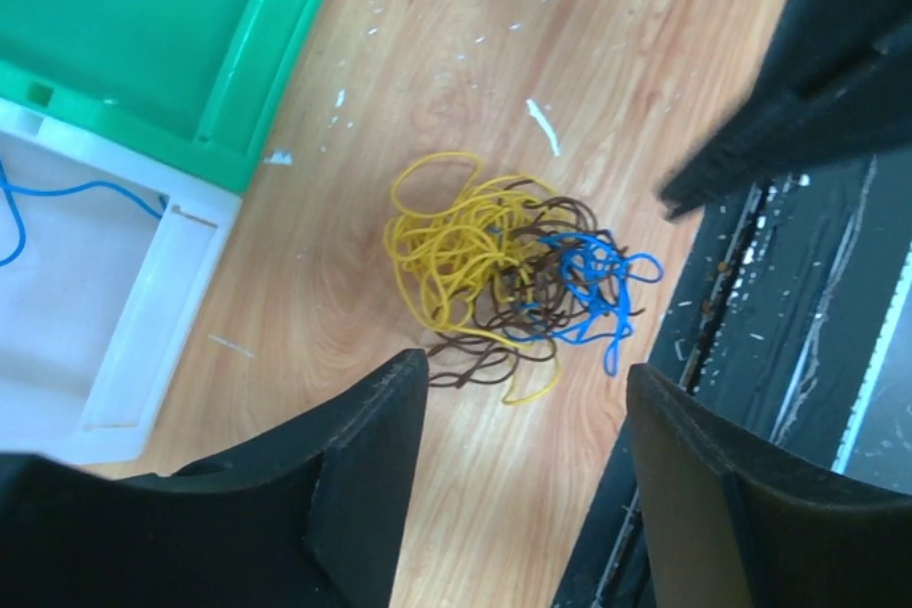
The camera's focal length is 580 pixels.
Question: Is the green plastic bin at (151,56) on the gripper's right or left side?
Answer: left

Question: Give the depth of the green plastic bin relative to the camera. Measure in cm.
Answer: 25.9

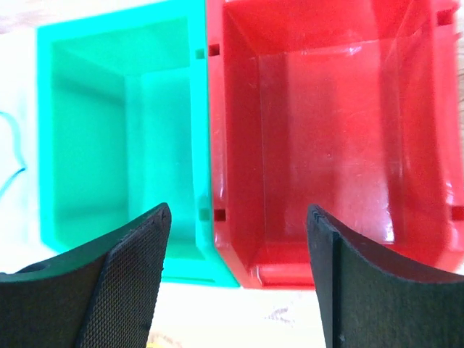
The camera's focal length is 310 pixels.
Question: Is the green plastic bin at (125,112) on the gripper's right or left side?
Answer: left

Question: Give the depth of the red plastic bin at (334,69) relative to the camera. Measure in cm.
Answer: 22.6

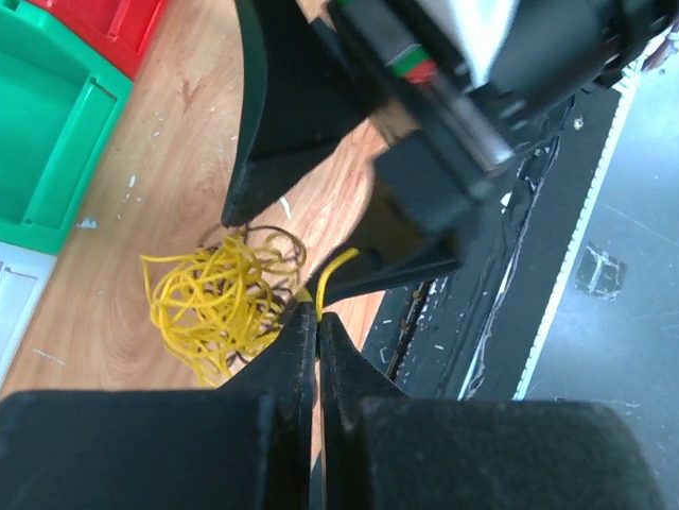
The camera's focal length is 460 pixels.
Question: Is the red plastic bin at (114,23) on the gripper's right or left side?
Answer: left

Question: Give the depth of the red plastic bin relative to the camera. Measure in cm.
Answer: 27.5

